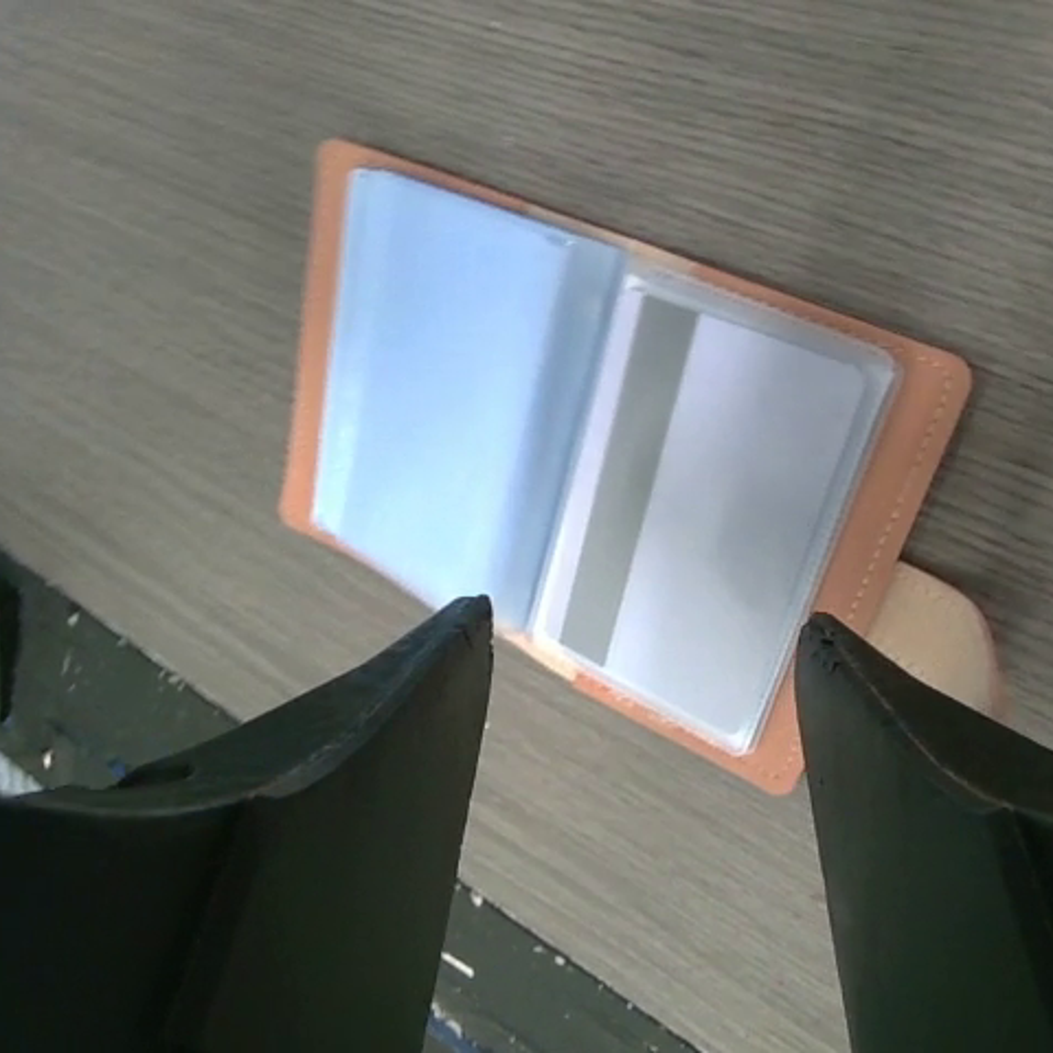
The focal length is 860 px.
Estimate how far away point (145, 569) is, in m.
0.29
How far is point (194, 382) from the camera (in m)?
0.26
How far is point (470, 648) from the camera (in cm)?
13.4
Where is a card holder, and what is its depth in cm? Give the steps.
Location: (560, 417)
Endpoints: (510, 637), (652, 248)
Apparent size = sqrt((652 - 510)^2 + (637 - 248)^2) = 414 px
True size: about 10.0 cm
Depth = focal length * true size / apparent size = 860 * 10.0 / 414 = 20.8 cm
